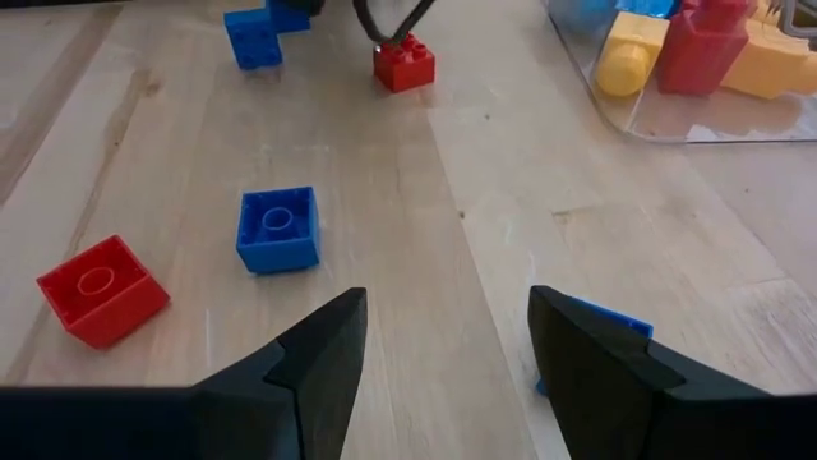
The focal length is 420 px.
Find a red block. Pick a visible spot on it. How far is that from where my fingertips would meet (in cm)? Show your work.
Where the fingertips would meet: pixel (450, 302), depth ~ 10.9 cm
Red block: pixel (104, 293), depth ~ 15.9 cm
Ahead = object depth - fingertip depth = 15.9 - 10.9 = 5.0 cm
Right of the fingertips ~ -12.9 cm
Down from the fingertips ~ 0.5 cm
Total distance = sqrt(ahead**2 + right**2 + down**2) = sqrt(5.0**2 + (-12.9)**2 + 0.5**2) = 13.8 cm
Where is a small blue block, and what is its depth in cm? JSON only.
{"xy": [290, 19], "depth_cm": 33.3}
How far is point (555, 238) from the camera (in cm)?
20.2
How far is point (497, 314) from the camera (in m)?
0.18
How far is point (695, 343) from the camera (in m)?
0.17
